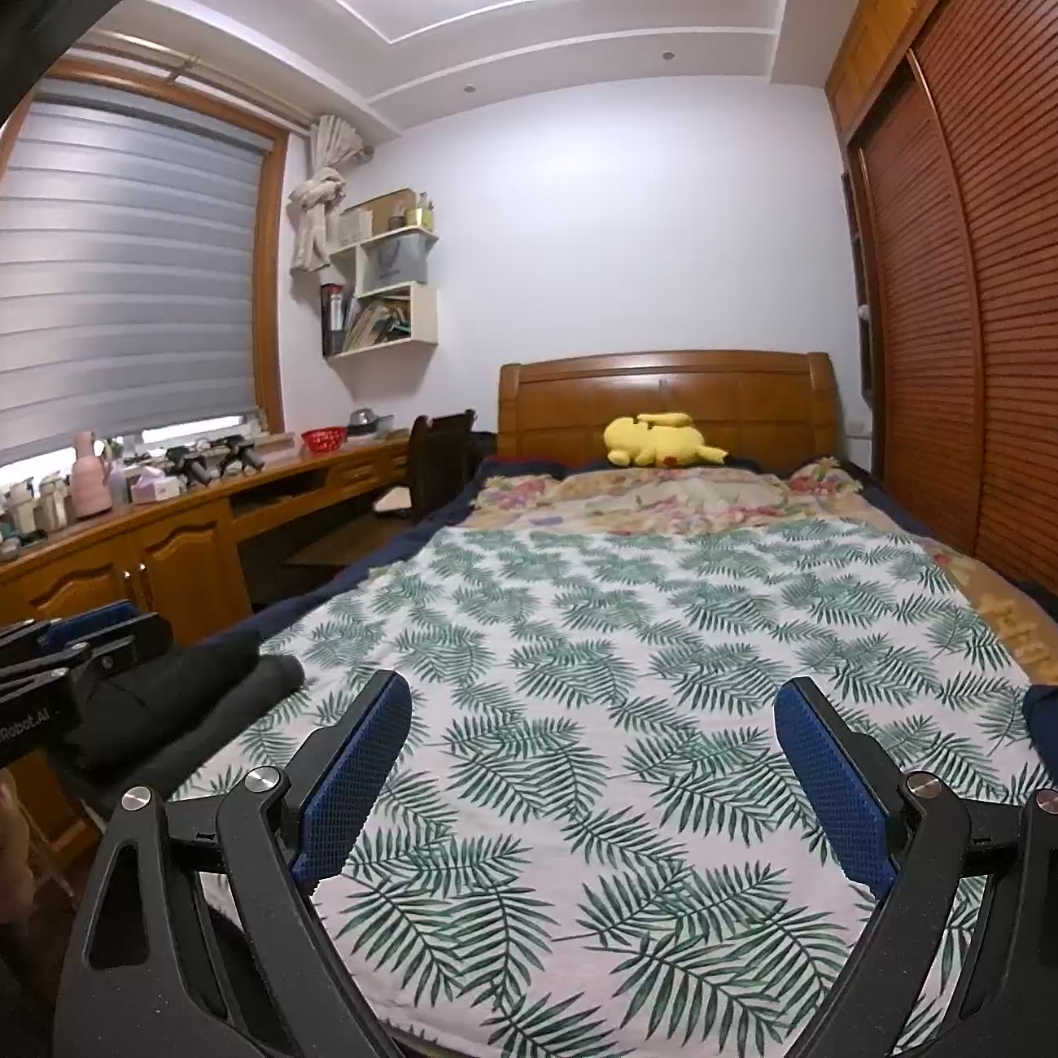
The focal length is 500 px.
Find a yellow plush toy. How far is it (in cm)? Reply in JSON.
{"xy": [667, 439], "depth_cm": 187.0}
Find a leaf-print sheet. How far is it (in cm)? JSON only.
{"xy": [590, 861], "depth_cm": 35.0}
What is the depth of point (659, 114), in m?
1.734
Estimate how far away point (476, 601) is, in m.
0.910
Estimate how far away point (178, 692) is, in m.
0.420
